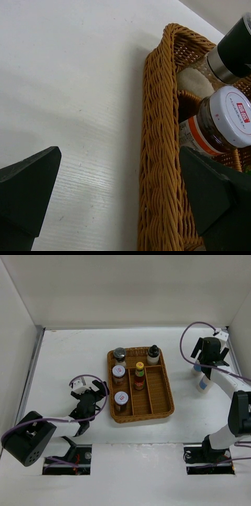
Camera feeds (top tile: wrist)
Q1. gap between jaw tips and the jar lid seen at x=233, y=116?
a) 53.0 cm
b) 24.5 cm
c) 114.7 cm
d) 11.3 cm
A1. d

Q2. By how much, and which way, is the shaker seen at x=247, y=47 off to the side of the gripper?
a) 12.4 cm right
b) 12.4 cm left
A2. a

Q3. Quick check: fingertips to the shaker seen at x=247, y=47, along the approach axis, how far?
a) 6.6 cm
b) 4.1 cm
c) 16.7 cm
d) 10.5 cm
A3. d

